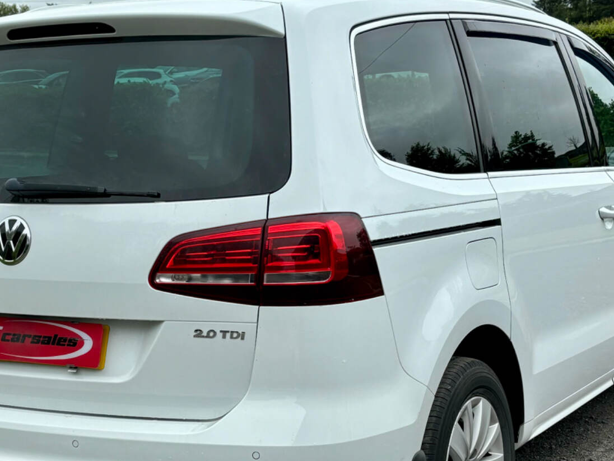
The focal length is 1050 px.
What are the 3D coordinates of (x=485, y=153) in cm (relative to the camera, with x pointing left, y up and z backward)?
(-61, 26, -359)

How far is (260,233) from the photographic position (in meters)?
2.67

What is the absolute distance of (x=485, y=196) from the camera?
11.2 feet

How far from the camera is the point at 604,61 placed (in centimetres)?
501

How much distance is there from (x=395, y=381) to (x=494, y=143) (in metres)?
1.18

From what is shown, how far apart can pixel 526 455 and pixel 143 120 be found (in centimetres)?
270

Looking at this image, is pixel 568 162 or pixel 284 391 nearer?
pixel 284 391

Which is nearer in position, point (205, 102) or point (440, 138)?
point (205, 102)

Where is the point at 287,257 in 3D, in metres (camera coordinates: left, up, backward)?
(0.05, -0.07, -2.66)

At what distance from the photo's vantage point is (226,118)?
2813 millimetres

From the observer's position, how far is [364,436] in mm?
2727

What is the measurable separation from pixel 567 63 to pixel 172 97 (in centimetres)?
225

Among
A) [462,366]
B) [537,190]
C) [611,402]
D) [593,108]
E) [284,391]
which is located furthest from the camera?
[611,402]

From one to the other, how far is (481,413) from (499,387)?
14cm

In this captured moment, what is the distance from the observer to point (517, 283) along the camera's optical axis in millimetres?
3542

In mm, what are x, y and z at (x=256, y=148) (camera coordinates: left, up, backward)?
(132, 214, -2764)

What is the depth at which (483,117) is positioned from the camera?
365 cm

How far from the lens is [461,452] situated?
3.28m

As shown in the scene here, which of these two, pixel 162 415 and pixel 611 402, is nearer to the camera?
pixel 162 415

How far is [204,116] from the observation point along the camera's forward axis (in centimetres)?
283

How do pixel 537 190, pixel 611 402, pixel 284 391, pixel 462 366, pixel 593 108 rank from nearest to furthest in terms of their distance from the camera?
pixel 284 391
pixel 462 366
pixel 537 190
pixel 593 108
pixel 611 402

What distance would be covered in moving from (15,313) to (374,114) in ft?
3.81

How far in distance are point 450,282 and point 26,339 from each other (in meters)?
1.23
